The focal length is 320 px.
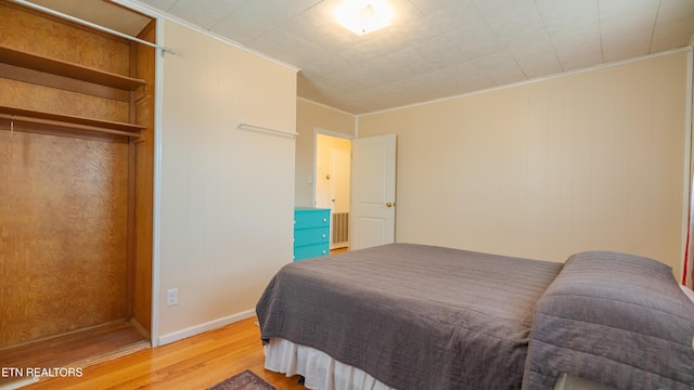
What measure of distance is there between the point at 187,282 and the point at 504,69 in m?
3.38

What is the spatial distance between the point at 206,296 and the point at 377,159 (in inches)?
115

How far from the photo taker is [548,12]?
212 centimetres

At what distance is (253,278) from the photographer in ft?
9.21

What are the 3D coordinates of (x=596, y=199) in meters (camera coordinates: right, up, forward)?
(2.37, -0.05, 3.02)

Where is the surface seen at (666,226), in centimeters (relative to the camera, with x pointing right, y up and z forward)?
(271, -27, 270)

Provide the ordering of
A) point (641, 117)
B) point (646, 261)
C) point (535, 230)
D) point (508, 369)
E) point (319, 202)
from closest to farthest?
point (508, 369), point (646, 261), point (641, 117), point (535, 230), point (319, 202)

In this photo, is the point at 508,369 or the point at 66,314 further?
the point at 66,314

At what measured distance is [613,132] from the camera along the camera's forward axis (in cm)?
294

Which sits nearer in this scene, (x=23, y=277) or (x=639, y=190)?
(x=23, y=277)

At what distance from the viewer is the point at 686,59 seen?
8.55 feet

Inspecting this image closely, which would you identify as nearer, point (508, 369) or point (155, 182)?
point (508, 369)

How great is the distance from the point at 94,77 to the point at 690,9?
4.02 m

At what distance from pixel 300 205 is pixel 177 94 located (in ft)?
7.42

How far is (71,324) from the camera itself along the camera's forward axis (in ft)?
7.67

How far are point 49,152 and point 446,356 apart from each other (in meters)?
2.80

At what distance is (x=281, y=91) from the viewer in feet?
9.78

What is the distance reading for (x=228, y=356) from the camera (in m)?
2.10

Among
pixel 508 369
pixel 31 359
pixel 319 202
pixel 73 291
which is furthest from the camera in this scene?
pixel 319 202

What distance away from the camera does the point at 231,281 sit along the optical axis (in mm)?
2650

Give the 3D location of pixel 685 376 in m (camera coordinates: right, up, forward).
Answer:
(0.84, -0.45, 0.79)

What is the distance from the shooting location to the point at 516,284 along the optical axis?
1583 mm

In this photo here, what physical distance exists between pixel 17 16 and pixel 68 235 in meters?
1.48
